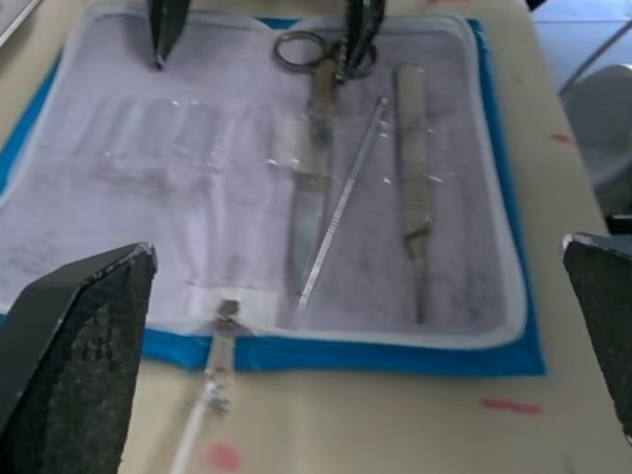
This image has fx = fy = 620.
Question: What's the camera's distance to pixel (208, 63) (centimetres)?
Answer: Approx. 25.2 centimetres

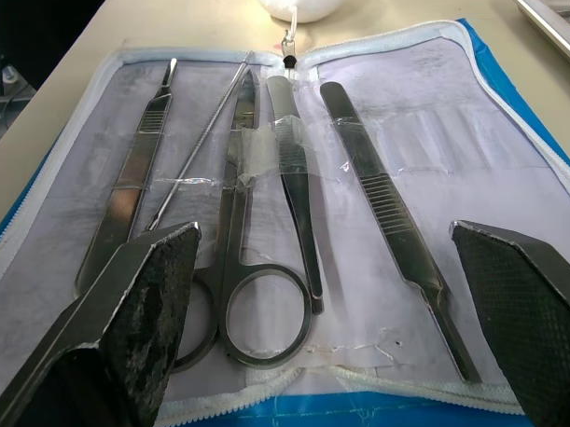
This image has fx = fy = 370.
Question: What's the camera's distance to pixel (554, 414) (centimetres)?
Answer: Approx. 6.1 centimetres

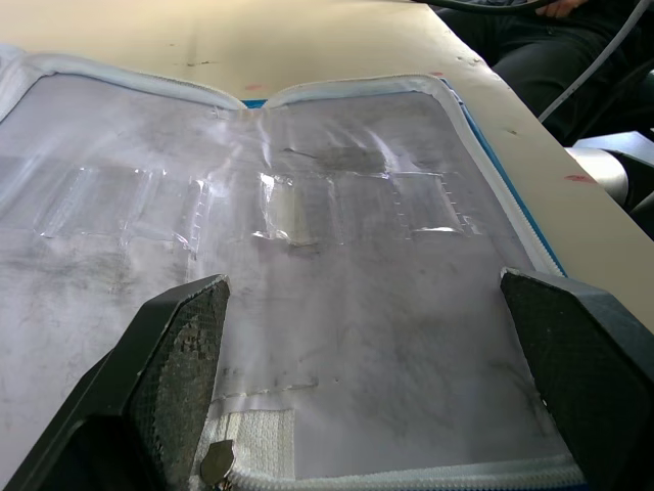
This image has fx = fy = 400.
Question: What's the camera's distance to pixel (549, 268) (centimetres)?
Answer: Approx. 10.6 centimetres

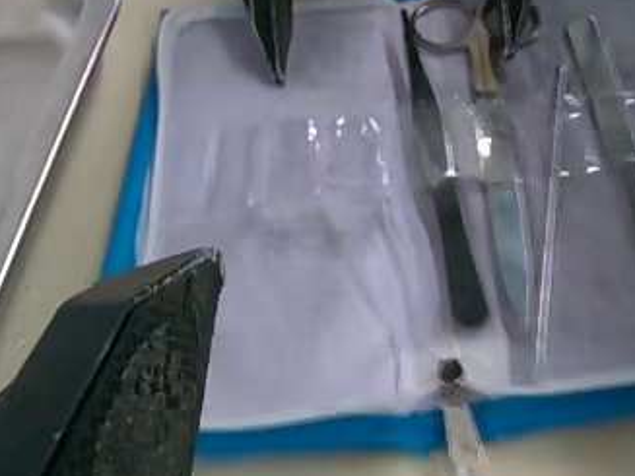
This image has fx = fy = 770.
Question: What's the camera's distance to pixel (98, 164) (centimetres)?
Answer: Approx. 26.1 centimetres

